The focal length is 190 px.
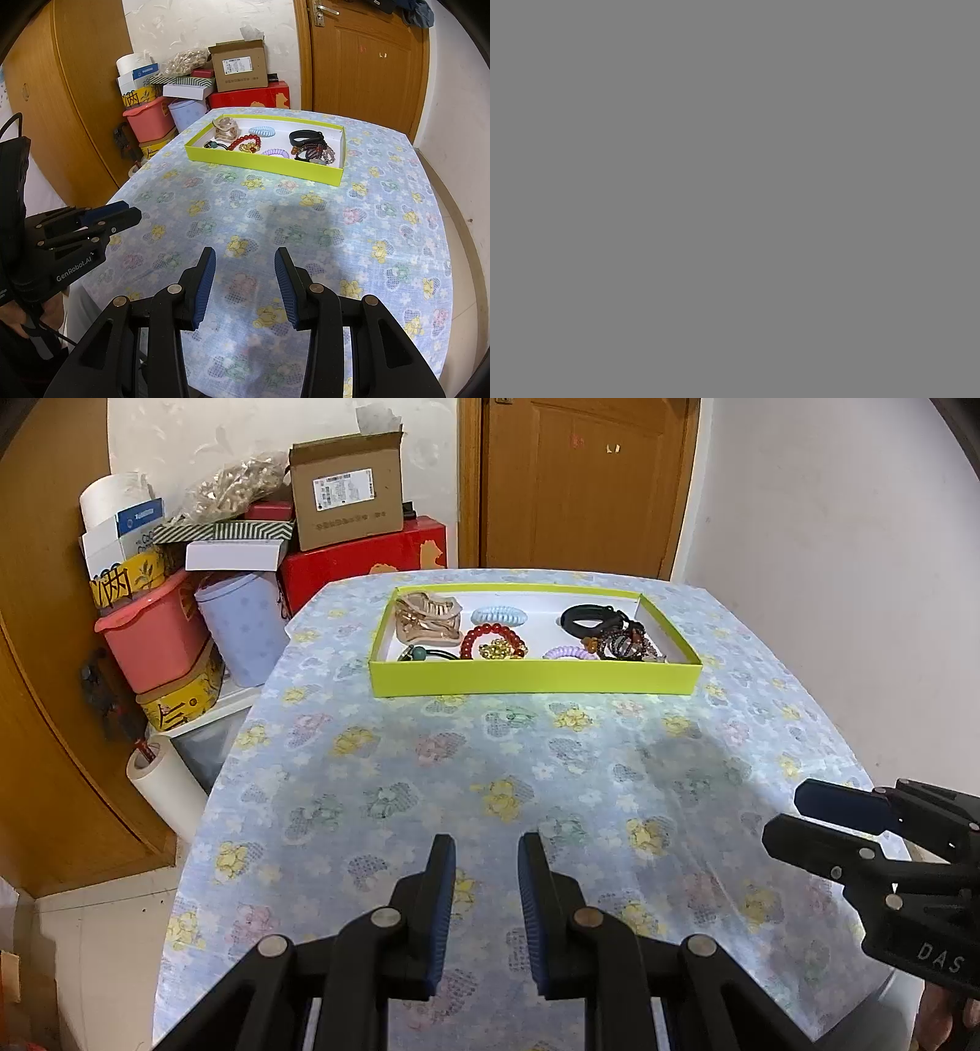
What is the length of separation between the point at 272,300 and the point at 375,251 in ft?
0.432

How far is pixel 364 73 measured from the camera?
0.689 metres

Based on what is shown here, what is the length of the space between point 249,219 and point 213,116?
1.302ft

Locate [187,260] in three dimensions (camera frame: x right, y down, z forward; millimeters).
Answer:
(-65, 64, 207)

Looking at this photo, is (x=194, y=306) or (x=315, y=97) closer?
(x=194, y=306)

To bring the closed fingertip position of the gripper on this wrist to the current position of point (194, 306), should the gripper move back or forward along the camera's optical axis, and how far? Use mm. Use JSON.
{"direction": "back", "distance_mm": 59}

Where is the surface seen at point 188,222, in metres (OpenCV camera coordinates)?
(-0.075, 0.023, 0.246)

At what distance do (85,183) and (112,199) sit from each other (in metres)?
0.548

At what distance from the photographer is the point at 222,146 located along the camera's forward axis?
0.358m

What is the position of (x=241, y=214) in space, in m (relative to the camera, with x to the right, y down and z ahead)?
(-0.004, 0.011, 0.244)

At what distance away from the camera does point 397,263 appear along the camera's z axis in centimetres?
15.8

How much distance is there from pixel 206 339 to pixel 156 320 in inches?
4.77

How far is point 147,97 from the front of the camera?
2.365 ft

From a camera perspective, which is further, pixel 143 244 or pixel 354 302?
pixel 143 244

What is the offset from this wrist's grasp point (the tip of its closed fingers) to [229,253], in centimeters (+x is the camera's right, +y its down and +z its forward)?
(-1.7, 1.8, 7.7)

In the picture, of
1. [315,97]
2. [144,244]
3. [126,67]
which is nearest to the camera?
[144,244]

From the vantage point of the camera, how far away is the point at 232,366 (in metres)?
0.124

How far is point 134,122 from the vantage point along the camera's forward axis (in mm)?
777

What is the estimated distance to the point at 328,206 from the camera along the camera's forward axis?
0.231 metres

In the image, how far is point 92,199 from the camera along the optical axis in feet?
2.198

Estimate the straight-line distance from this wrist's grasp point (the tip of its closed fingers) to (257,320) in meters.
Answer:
0.077

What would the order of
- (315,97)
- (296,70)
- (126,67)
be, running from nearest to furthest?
(126,67)
(296,70)
(315,97)

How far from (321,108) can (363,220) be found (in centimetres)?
95.7

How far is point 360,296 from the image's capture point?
14.8cm

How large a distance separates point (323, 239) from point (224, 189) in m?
0.158

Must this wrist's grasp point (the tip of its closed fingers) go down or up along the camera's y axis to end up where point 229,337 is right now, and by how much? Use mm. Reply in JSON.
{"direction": "down", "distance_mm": 87}

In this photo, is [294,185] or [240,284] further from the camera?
[294,185]
